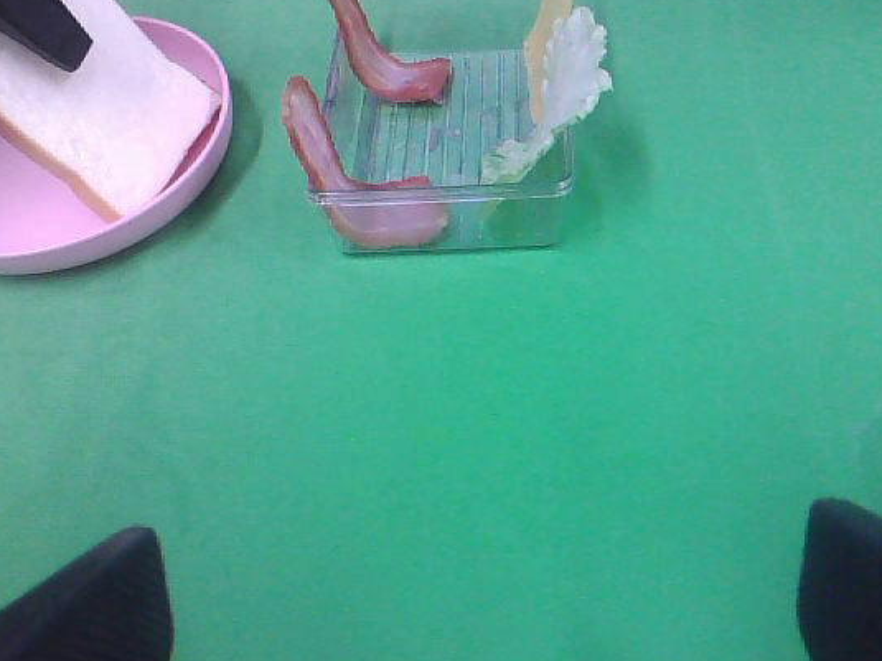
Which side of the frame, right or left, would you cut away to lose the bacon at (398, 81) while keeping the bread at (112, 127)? Right
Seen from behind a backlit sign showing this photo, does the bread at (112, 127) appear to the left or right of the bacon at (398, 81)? Right
